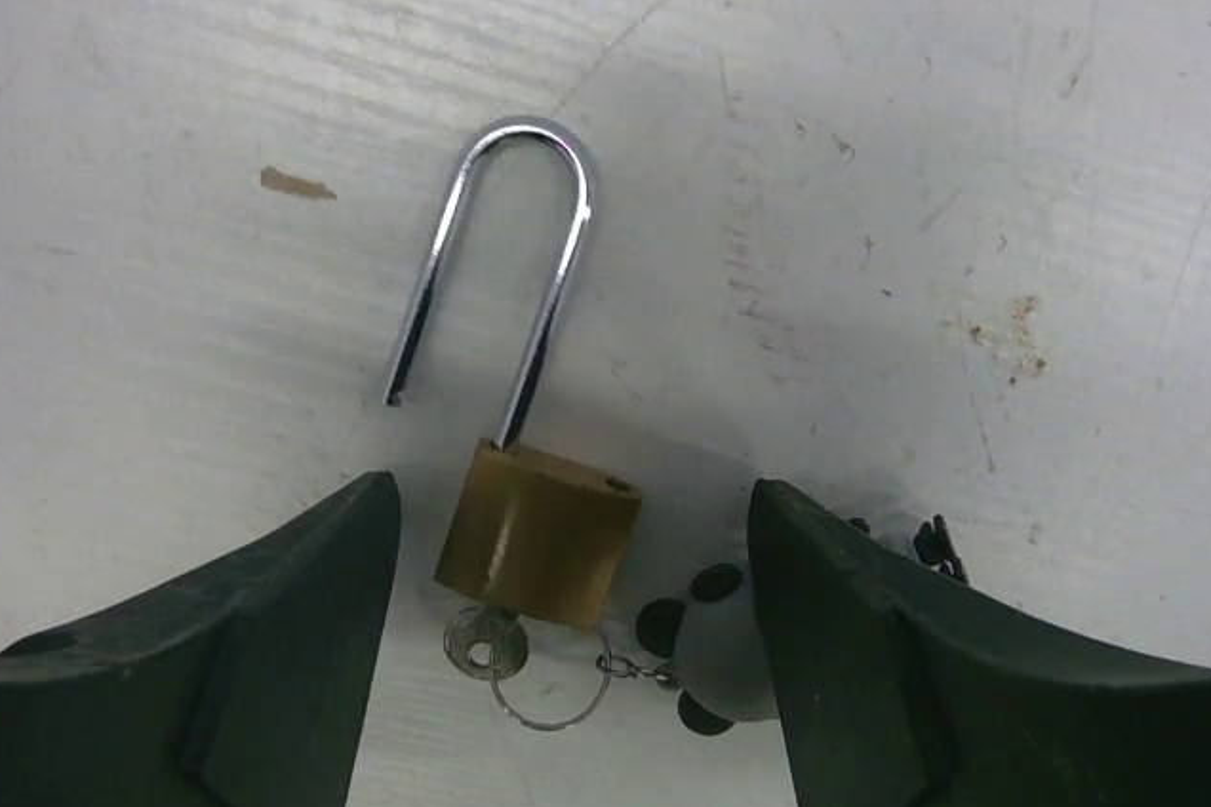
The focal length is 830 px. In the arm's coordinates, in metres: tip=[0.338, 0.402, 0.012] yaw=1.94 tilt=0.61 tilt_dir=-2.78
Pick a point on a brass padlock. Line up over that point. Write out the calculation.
Brass padlock: at (543, 524)
Going straight down, the gripper lands at: (573, 492)
Gap right in the image ≈ -0.005 m
Gap up in the image ≈ -0.002 m
Image right, in the arm's axes = (cos(yaw), sin(yaw)) = (cos(1.94), sin(1.94)) = (-0.361, 0.933)
Image up, in the arm's axes = (-sin(yaw), cos(yaw)) = (-0.933, -0.361)
Move = gap right × image right + gap up × image up = -0.005 × (-0.361, 0.933) + (-0.002) × (-0.933, -0.361) = (0.004, -0.004) m
New position = tip + move = (0.338, 0.402) + (0.004, -0.004) = (0.342, 0.398) m
Length of the move = √(0.004² + (-0.004)²) = 0.006 m
Lined up to begin with (within 0.02 m)? 0.006 < 0.02, so yes
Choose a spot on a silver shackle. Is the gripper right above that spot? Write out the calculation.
Silver shackle: at (520, 126)
Going straight down, the gripper lands at: (573, 492)
Gap right in the image ≈ -0.009 m
Gap up in the image ≈ 0.062 m
Image right, in the arm's axes = (cos(yaw), sin(yaw)) = (cos(1.94), sin(1.94)) = (-0.361, 0.933)
Image up, in the arm's axes = (-sin(yaw), cos(yaw)) = (-0.933, -0.361)
Move = gap right × image right + gap up × image up = -0.009 × (-0.361, 0.933) + 0.062 × (-0.933, -0.361) = (-0.055, -0.031) m
New position = tip + move = (0.338, 0.402) + (-0.055, -0.031) = (0.283, 0.371) m
Length of the move = √((-0.055)² + (-0.031)²) = 0.063 m
Lined up (within 0.02 m)? 0.063 ≥ 0.02, so no
